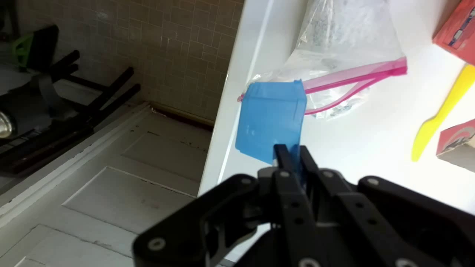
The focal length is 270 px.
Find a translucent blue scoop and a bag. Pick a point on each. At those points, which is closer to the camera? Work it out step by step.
Translucent blue scoop: at (271, 116), depth ≈ 17.2 cm
Bag: at (345, 36), depth ≈ 37.1 cm
Depths: 17.2 < 37.1
Closer to the camera: translucent blue scoop
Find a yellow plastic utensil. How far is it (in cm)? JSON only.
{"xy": [438, 114], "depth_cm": 42.7}
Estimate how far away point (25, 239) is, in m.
0.801
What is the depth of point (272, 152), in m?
0.174
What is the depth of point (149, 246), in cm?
8.2
